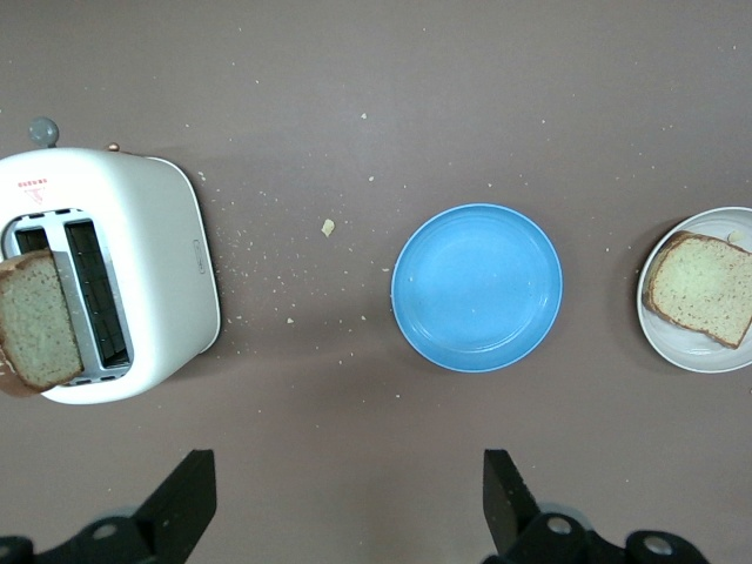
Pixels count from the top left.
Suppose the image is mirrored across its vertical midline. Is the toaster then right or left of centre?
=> Right.
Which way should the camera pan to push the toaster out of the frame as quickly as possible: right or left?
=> Right.
